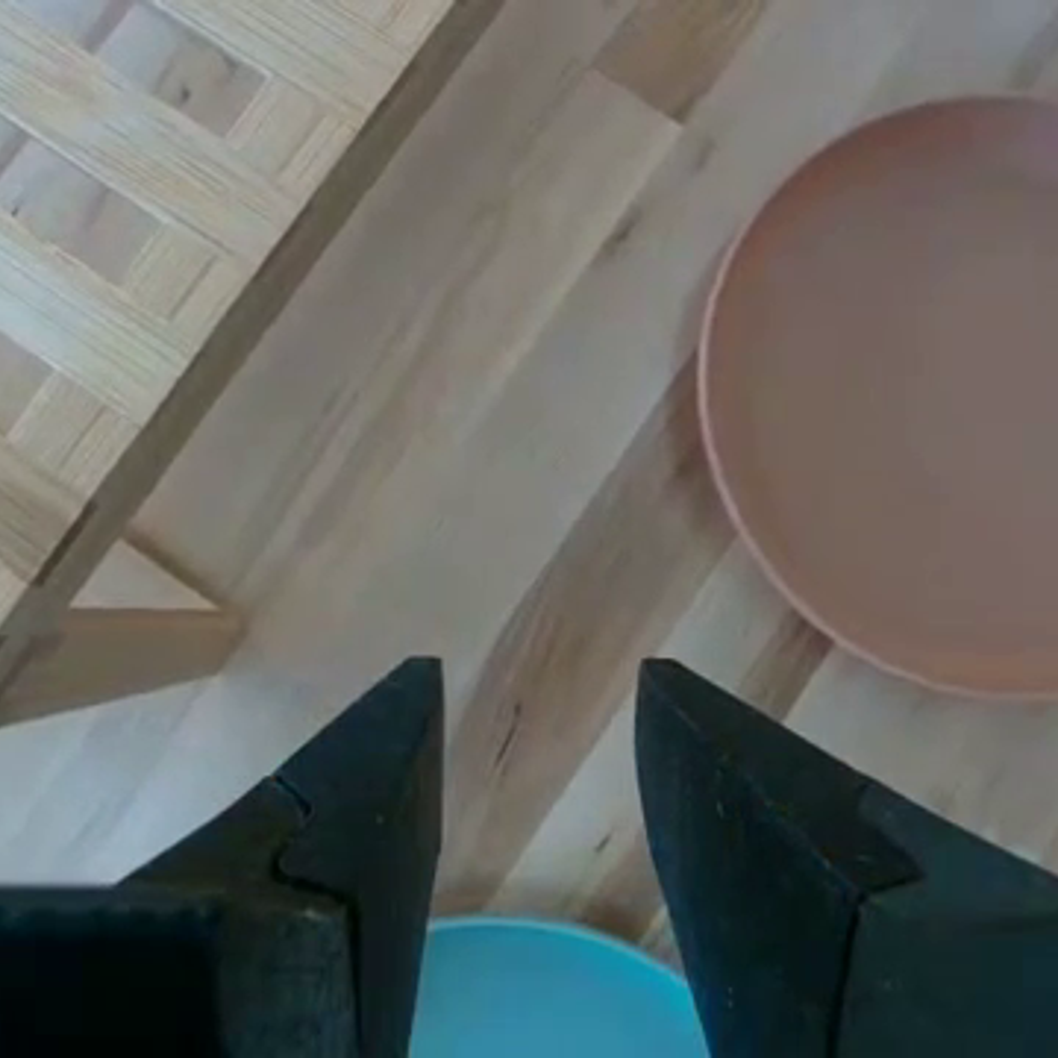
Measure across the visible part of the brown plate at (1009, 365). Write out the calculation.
Actual span ≈ 18.7 cm
Edges: (1010, 101), (1010, 695)
Span in pixels = 695 - 101 = 594 px
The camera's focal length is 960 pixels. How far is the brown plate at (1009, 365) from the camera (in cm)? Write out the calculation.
Depth = focal length * actual span / span in pixels = 960 * 18.7 / 594 = 30.2 cm
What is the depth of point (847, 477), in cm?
30.4
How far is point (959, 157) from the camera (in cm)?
30.9
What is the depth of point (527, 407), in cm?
30.8
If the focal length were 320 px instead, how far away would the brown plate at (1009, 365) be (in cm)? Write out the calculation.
Depth = focal length * actual span / span in pixels = 320 * 18.7 / 594 = 10.1 cm
